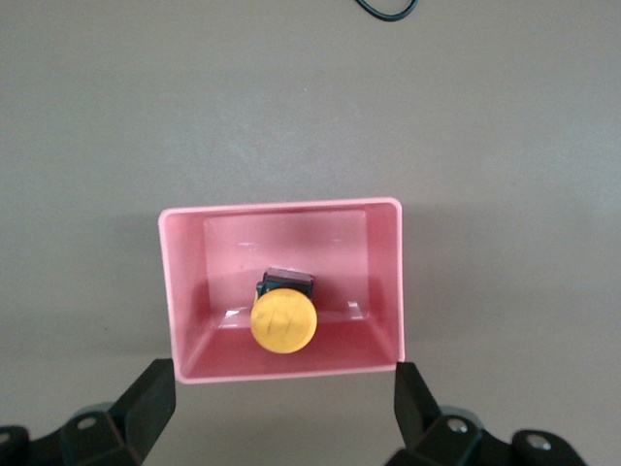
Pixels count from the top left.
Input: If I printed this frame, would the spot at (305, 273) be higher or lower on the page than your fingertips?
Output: higher
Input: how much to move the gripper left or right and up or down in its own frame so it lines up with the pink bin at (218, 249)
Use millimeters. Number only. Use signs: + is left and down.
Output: (60, -33)
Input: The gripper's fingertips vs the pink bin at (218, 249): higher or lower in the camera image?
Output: lower
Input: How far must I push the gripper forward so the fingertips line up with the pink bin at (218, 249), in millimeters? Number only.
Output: 131
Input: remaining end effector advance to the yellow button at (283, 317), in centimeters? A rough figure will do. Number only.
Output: 5
